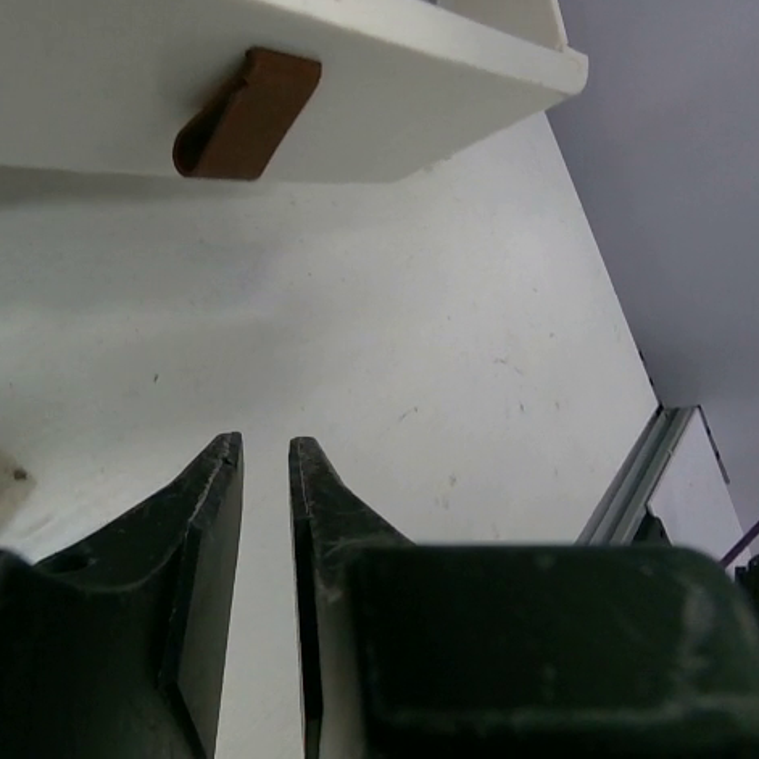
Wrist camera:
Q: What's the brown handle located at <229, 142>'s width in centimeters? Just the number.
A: 1.9
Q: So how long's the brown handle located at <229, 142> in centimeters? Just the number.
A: 3.4
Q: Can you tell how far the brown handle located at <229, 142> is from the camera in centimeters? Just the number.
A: 14.3
